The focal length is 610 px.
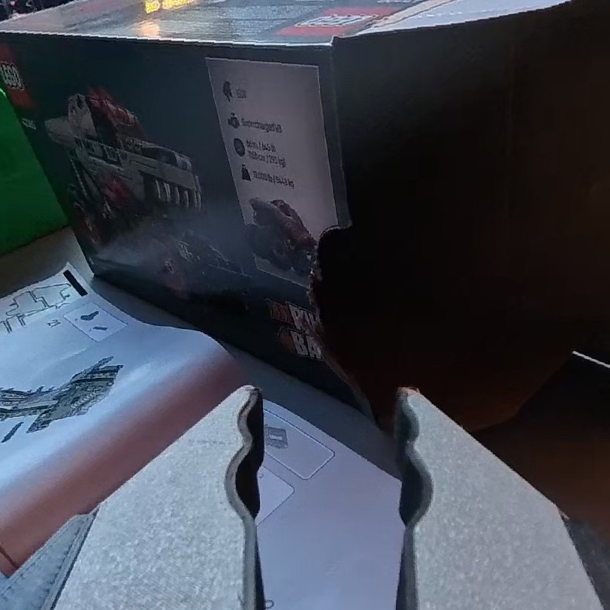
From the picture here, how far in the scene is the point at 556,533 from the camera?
0.275ft

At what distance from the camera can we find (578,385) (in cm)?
25.4

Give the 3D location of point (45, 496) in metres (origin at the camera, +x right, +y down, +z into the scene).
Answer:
(-0.101, 0.076, 0.230)

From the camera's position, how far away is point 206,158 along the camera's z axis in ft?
0.84

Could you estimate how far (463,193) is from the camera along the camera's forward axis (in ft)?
0.86

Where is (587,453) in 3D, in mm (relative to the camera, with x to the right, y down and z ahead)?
(109, 57, 221)

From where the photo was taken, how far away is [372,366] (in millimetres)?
267

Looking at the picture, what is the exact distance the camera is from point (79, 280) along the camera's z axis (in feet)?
1.42

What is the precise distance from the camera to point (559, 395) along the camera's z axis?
252 millimetres

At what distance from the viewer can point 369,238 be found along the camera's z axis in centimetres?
24.4

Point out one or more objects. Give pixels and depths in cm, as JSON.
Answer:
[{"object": "open instruction booklet", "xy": [48, 410], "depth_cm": 27.2}, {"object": "dark set box", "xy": [391, 168], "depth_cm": 23.0}]
